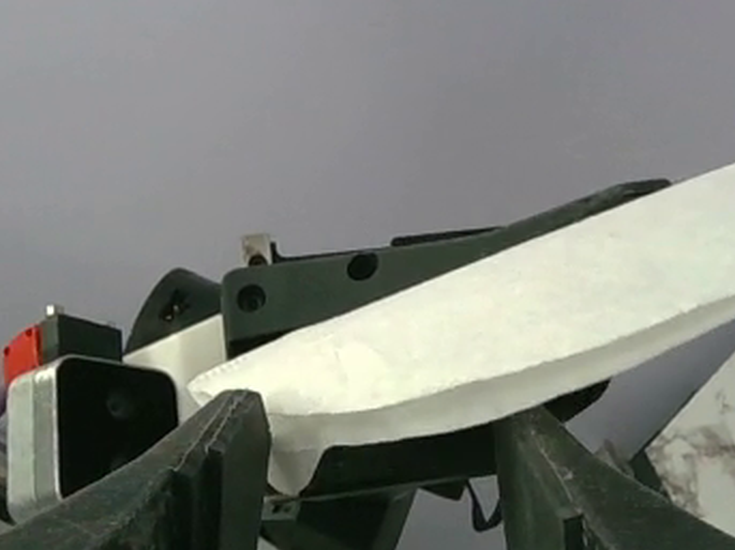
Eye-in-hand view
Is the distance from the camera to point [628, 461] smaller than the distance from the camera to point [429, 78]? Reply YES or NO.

NO

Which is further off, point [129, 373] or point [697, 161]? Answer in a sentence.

The farther one is point [697, 161].

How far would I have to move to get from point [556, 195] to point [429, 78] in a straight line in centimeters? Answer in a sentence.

I get 14.2 cm.

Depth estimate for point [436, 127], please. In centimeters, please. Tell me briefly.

Somewhere near 67.5 cm.

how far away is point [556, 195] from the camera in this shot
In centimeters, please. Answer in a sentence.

It's about 69.0 cm away.

